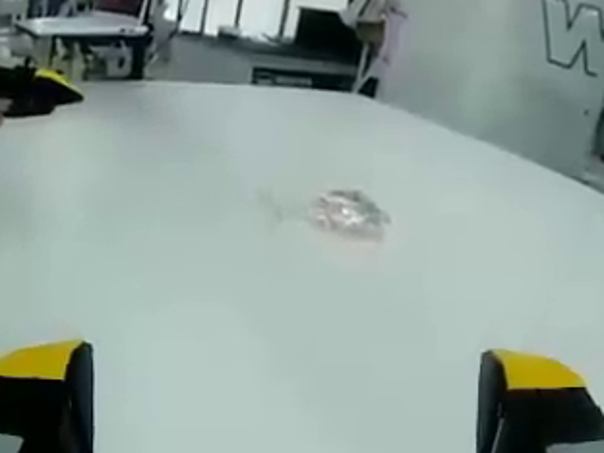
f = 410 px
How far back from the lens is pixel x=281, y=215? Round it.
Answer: That's 0.41 metres.
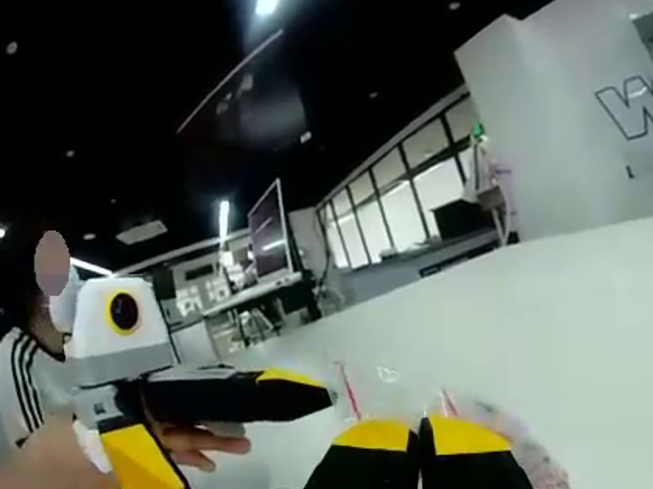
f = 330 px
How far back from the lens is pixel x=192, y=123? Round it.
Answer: That's 1.03 metres.
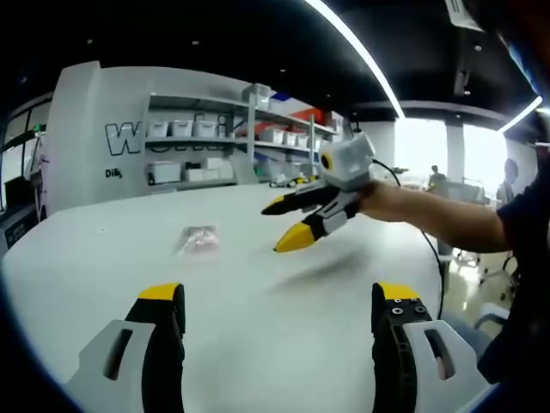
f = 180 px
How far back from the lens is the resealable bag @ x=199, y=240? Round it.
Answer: That's 0.31 metres.
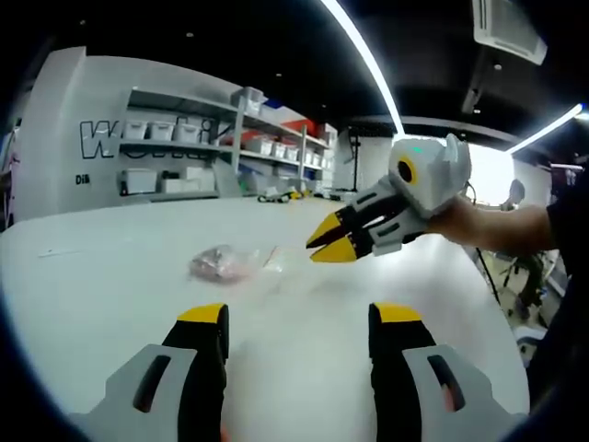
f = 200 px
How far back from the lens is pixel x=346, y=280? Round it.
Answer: That's 0.25 metres.
